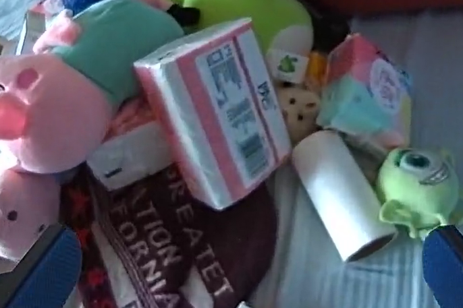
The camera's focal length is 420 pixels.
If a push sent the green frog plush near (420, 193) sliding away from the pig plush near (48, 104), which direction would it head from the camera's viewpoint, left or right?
right
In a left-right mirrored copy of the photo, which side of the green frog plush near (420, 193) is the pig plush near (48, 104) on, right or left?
right
